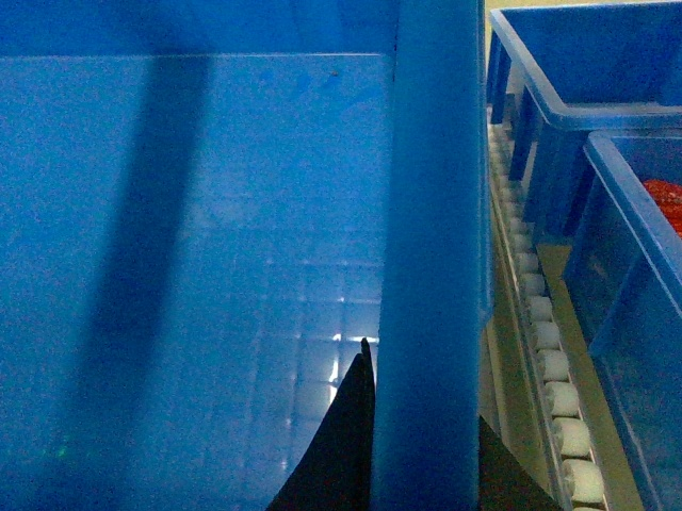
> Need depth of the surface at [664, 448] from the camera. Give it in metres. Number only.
0.296
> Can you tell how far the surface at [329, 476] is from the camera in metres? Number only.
0.065
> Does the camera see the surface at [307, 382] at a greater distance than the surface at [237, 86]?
Nope.
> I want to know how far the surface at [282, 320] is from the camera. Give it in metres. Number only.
0.236
